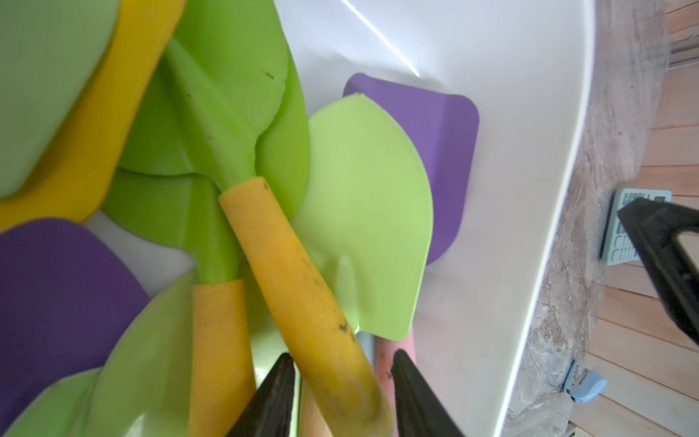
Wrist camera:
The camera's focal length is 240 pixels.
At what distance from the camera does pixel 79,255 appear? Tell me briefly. Estimated at 2.7 in.
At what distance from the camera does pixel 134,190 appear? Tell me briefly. Estimated at 3.1 in.
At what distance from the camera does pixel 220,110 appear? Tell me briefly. Estimated at 3.0 in.
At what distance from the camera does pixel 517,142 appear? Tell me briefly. Estimated at 4.4 in.
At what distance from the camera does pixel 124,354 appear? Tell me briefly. Estimated at 3.0 in.
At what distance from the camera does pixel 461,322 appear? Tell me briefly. Estimated at 4.6 in.
